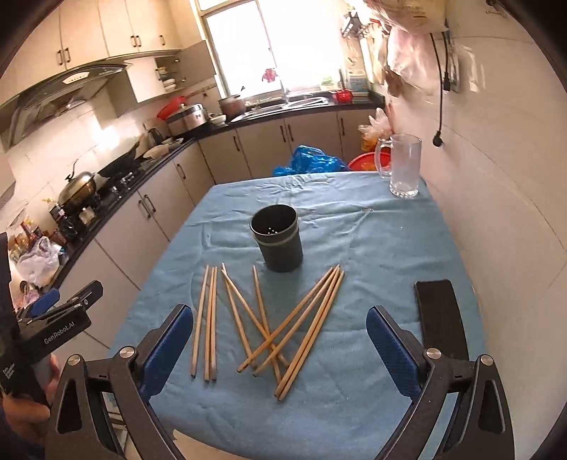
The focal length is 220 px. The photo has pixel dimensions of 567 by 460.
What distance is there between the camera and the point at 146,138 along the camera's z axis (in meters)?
1.519

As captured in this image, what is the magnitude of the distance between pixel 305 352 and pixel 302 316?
0.057 metres

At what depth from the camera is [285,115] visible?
1308mm

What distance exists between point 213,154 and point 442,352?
1.826 meters

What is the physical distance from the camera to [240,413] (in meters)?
0.227

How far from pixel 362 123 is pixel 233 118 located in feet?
3.549

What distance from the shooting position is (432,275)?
317 mm

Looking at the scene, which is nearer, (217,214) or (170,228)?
(217,214)

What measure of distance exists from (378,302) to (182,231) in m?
0.535

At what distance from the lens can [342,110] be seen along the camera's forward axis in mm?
1199

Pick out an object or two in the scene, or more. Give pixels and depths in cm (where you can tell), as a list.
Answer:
- table (372,247): 39.7 cm
- dark cylindrical holder (278,239): 34.4 cm
- wall (496,176)
- glass mug (402,164)

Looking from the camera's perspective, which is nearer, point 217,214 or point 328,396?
point 328,396

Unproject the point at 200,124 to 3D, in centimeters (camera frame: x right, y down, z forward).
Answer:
(-64.0, -97.8, 149.2)

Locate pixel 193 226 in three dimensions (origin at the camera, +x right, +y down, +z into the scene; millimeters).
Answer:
(-249, -51, 593)

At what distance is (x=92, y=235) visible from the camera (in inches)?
29.23

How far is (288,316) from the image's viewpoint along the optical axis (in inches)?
13.25

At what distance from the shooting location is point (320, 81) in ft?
4.890

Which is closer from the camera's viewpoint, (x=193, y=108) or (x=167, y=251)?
(x=167, y=251)
